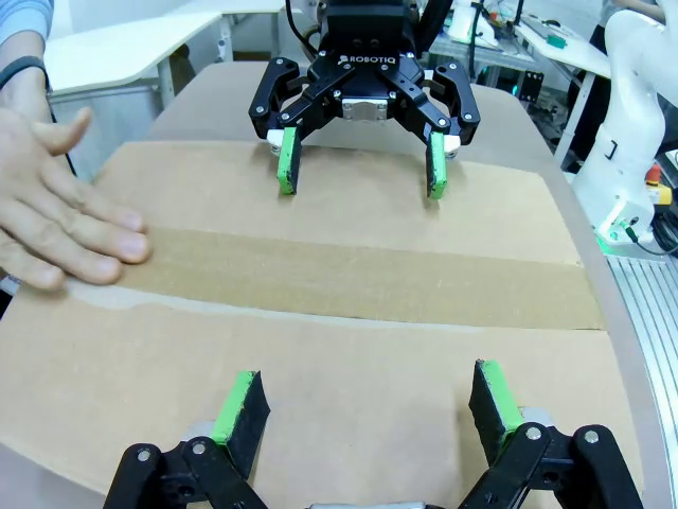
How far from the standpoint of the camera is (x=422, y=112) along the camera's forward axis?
209 mm

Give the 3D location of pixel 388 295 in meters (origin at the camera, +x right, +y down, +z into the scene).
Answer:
(0.021, 0.011, 0.197)

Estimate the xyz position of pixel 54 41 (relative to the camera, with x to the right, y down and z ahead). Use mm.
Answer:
(-1096, -869, 934)

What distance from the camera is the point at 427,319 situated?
0.618ft

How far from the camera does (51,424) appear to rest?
0.136m

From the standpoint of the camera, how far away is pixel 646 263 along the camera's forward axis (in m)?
0.553

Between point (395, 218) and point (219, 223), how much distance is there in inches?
4.24

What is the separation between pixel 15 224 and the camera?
15.3cm

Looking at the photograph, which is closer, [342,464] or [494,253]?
[342,464]

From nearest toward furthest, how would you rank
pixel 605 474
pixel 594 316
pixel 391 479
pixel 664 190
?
pixel 605 474
pixel 391 479
pixel 594 316
pixel 664 190

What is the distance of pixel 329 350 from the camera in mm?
177

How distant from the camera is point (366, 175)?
0.841 ft

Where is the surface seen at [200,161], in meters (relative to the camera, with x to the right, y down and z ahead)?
(-0.106, -0.081, 0.256)

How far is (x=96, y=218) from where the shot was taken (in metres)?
0.194

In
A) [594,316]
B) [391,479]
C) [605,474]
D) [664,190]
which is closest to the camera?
[605,474]

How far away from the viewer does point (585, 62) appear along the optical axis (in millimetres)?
1320

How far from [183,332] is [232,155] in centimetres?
14.3

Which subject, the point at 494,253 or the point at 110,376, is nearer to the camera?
the point at 110,376

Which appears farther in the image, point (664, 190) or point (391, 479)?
point (664, 190)

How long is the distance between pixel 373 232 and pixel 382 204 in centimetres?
2.6

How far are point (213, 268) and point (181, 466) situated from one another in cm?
12.8

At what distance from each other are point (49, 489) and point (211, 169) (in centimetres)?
26.6

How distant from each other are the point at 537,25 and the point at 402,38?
214.4 centimetres
